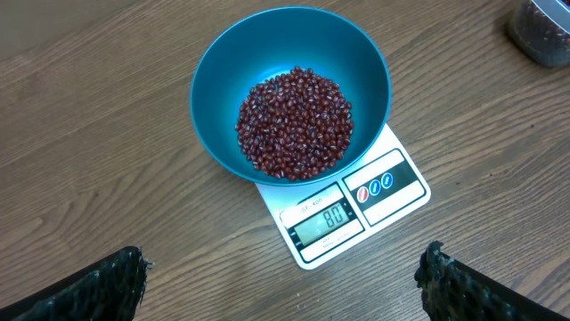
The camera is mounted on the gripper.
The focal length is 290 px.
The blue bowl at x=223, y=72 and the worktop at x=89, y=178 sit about 22 centimeters from each other.
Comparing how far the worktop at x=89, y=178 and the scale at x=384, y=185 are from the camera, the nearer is the scale.
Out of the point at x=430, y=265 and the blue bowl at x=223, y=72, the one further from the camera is the blue bowl at x=223, y=72.
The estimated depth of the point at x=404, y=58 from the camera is 35 centimeters.
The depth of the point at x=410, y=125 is 33 centimeters.
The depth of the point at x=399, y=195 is 29 centimeters.
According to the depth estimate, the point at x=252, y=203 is 32 centimeters from the camera.
